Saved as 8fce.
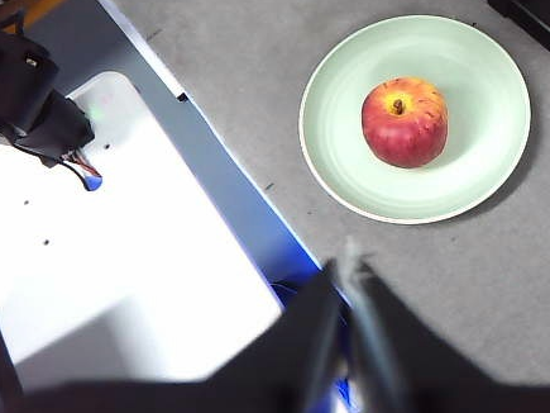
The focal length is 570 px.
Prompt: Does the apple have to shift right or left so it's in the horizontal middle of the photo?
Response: left

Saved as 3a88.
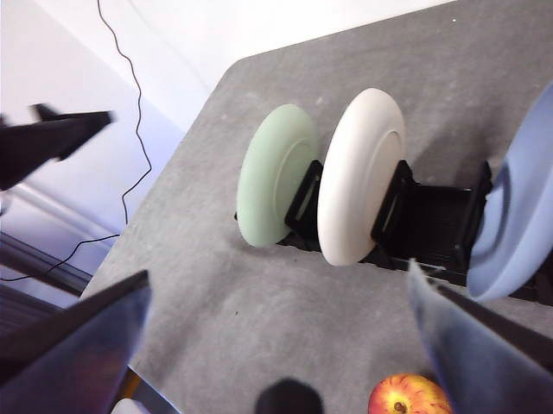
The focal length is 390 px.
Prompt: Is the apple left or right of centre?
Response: right

